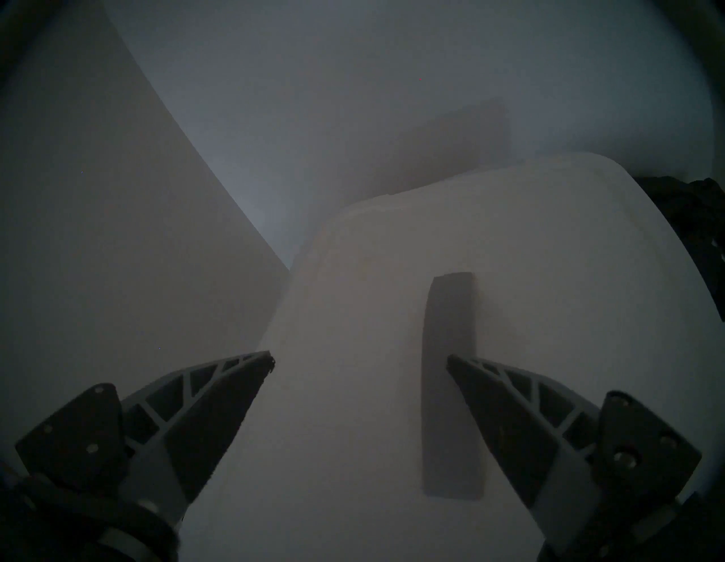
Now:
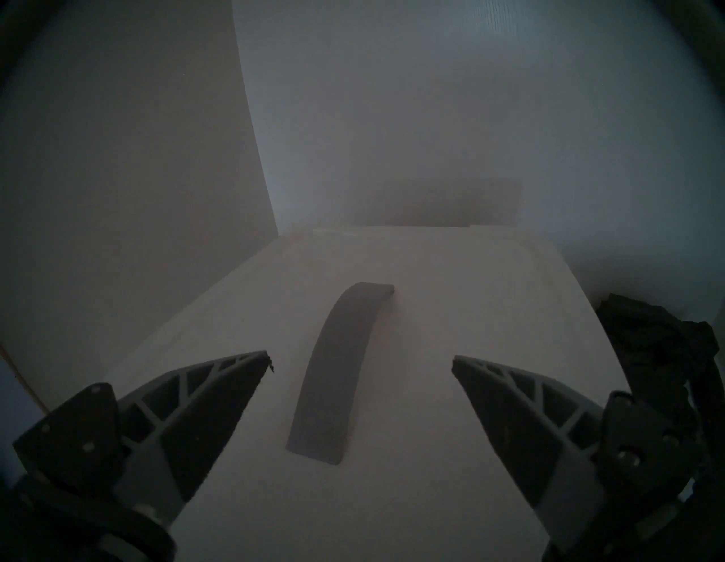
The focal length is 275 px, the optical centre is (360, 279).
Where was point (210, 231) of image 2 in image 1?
[208, 280]
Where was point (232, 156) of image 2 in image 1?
[191, 192]
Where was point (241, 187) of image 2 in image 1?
[216, 219]
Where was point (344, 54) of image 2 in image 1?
[265, 34]
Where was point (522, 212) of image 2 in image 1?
[514, 129]
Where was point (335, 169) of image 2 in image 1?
[304, 159]
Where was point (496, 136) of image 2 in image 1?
[463, 61]
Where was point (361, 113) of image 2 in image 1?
[309, 88]
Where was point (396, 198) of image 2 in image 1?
[380, 163]
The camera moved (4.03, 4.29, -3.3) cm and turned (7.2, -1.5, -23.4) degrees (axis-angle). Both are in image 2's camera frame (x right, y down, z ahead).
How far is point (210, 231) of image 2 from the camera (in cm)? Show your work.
In image 1: (208, 280)
Lens distortion: small
Without the rotation = (208, 280) rotated by (-7.2, 1.5, 23.4) degrees = (223, 255)
Shift in y = 255 - 231 = 24 px
Pixels from centre = 255 - 279 = -24 px
Depth = (focal length * move down - pixels from centre * move ahead) / shift = (275 * 4.29 - (-24) * (-3.3)) / 24 = (1179.75 - 79.2) / 24 = 1100.55 / 24 = 45.9 cm
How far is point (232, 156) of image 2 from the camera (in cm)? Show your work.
In image 1: (191, 192)
Lens distortion: too large to triangulate
Depth by eye: about 47.5 cm
